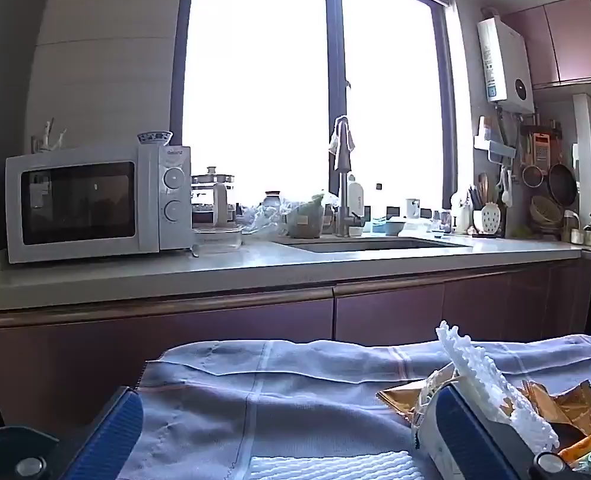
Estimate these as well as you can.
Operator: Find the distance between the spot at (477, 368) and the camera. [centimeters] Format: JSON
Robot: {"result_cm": 20}
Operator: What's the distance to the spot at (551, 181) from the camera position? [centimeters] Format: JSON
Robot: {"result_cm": 181}
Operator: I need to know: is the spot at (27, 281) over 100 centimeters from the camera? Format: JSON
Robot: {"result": false}
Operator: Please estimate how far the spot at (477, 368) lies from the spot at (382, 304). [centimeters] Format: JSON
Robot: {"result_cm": 62}
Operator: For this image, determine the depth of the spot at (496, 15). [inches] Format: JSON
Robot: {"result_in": 66}
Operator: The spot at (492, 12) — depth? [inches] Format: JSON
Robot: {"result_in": 68}
